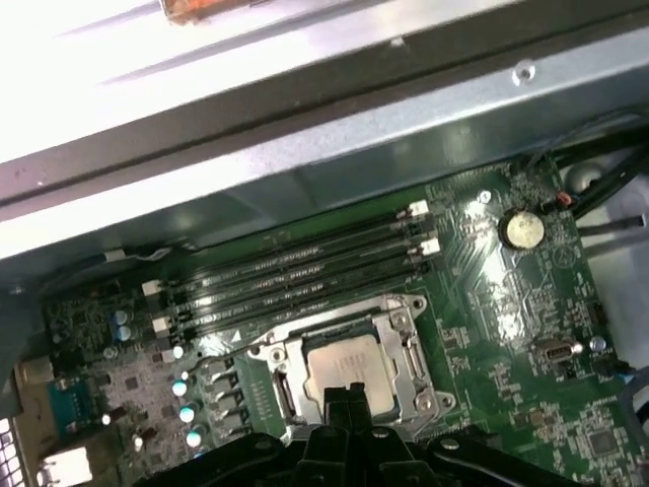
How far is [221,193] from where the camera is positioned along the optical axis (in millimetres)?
81

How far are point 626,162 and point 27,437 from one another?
35.2 cm

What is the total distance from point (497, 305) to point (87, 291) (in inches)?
9.15

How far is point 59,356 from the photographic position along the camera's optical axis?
0.700 ft

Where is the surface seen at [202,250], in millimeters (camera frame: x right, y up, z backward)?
(-67, -1, -224)

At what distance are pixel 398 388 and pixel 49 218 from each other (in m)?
0.183

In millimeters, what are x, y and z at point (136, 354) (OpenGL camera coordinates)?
(-106, -61, -229)

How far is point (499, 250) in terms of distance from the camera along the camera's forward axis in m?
0.222

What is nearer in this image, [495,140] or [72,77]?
[495,140]

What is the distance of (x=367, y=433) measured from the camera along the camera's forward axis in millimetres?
112

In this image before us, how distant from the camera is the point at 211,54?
25.6cm

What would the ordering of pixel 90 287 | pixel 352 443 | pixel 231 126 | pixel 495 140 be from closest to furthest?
pixel 231 126 < pixel 352 443 < pixel 495 140 < pixel 90 287

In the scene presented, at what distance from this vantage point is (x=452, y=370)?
0.723 feet

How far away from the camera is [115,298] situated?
0.757ft

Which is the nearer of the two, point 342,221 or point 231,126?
point 231,126

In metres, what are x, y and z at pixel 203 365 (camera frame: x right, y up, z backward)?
(-0.067, -0.066, -0.226)

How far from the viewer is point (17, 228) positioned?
0.262 ft

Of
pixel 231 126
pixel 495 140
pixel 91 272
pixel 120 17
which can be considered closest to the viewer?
pixel 231 126

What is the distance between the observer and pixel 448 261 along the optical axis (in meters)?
0.222

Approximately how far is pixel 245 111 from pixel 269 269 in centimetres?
15.4

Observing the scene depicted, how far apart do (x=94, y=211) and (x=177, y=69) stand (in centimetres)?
21.4

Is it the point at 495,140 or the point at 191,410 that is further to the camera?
the point at 191,410

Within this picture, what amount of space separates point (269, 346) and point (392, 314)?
70mm
